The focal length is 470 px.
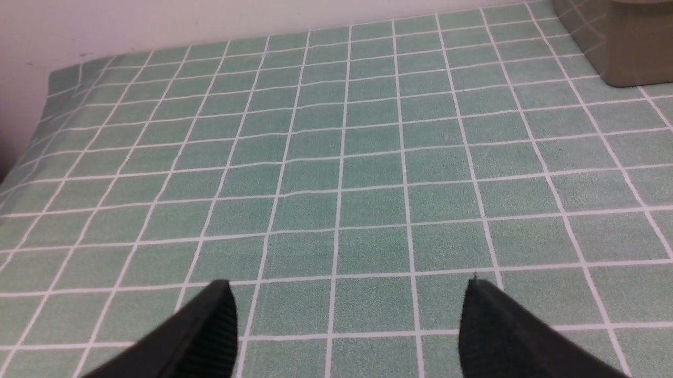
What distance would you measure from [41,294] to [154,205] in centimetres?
9.6

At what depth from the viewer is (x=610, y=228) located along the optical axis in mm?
291

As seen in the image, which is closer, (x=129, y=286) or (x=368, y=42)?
(x=129, y=286)

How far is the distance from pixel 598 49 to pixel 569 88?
3.7 cm

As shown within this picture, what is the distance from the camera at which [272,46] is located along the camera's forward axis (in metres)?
0.541

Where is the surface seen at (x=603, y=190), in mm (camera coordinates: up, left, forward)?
(3, -174, 313)

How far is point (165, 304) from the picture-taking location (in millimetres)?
298

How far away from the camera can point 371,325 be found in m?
0.266

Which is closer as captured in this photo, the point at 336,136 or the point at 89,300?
the point at 89,300

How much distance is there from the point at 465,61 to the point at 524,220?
0.688 ft

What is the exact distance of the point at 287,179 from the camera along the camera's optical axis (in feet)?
1.210

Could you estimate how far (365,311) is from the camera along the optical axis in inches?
10.77

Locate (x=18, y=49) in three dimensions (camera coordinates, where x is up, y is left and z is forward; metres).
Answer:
(0.183, 0.401, 0.596)

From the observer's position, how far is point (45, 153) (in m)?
0.445

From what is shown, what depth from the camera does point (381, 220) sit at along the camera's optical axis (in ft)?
1.059

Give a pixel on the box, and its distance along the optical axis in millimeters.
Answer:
(626,48), 357 millimeters

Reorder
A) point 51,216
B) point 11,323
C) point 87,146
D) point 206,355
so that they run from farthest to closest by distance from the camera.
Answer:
point 87,146 > point 51,216 > point 11,323 > point 206,355

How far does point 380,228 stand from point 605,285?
0.134 metres
